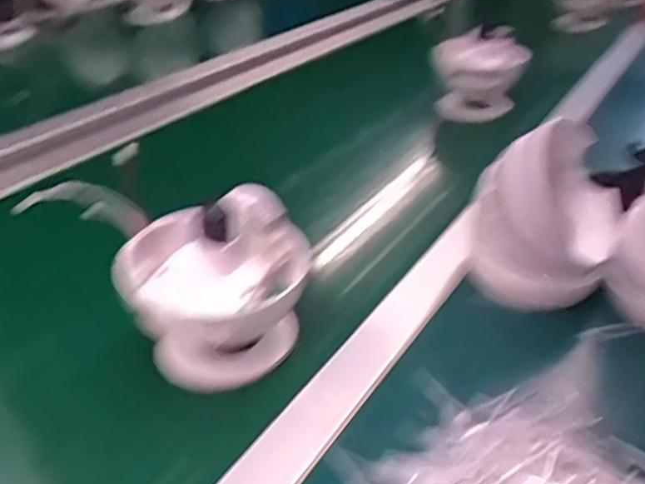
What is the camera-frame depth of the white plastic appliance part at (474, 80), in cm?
84.8
